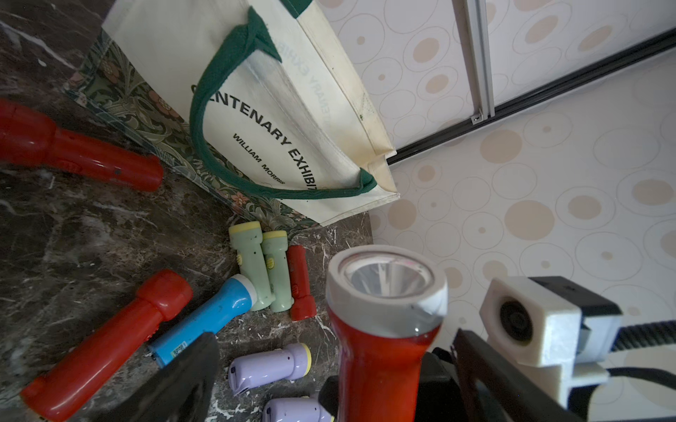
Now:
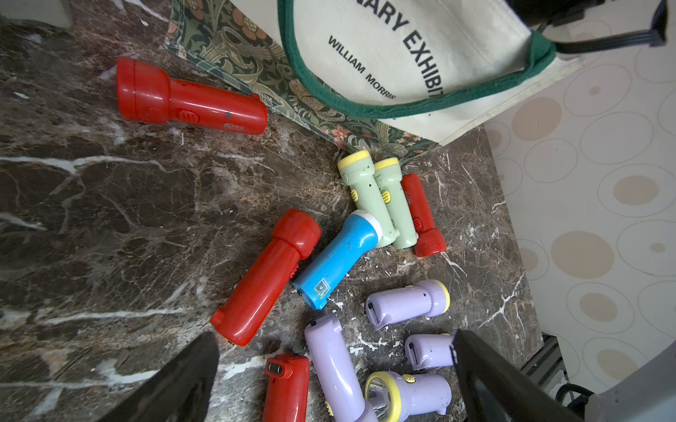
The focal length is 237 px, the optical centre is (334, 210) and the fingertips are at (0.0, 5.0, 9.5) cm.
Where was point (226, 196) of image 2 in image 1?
[90, 248]
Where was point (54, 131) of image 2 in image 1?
out of view
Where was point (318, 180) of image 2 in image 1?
[205, 241]
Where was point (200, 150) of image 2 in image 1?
[71, 197]
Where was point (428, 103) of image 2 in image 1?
[305, 194]
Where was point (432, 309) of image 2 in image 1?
[294, 372]
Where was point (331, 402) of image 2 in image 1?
out of view
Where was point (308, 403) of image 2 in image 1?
out of view
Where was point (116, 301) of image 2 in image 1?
out of view
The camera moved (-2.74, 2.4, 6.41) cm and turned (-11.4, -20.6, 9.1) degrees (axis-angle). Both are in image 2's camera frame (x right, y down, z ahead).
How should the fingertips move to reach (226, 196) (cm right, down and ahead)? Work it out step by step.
Same point in image 1: (90, 248)
Lens distortion: small, but non-square pixels can throw off triangulation
Depth by eye ~ 24.2 cm
Right of the camera = (x - centre x) * depth / focal length = (226 - 334) * 24.2 / 237 = -11.0 cm
Down from the camera = (y - centre y) * depth / focal length = (196 - 210) * 24.2 / 237 = -1.4 cm
From the fingertips = (right, down, depth) - fingertips = (-11.0, -1.4, 24.2) - (0.0, 5.0, 9.5) = (-11.0, -6.4, 14.7) cm
Would closing now pinch that exact spot? no
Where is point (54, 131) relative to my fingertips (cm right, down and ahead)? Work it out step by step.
Same point in image 1: out of view, so can't triangulate
Depth by eye ~ 18.3 cm
Right of the camera ~ -21.8 cm
Down from the camera ~ -5.8 cm
From the fingertips = (right, down, depth) - fingertips = (-21.8, -5.8, 18.3) - (0.0, 5.0, 9.5) = (-21.8, -10.8, 8.8) cm
Would closing now pinch that exact spot? no
